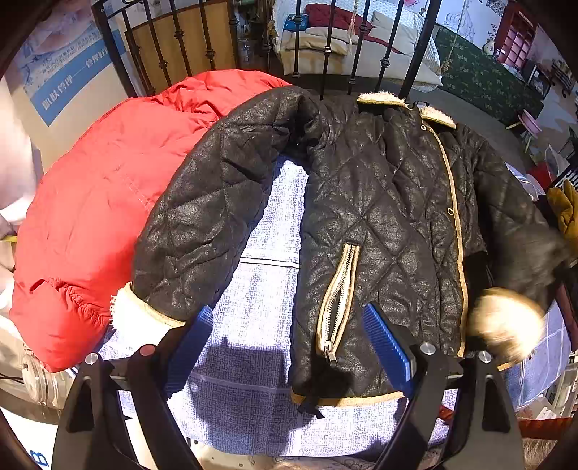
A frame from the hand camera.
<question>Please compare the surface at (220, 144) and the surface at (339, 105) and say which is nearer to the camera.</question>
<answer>surface at (220, 144)</answer>
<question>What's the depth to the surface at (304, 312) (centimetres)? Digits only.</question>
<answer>22.6</answer>
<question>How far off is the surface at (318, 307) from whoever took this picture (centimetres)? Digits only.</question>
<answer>22.4</answer>
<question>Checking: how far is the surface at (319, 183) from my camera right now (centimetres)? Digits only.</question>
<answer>29.1</answer>
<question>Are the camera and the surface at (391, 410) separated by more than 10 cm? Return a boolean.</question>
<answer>True</answer>
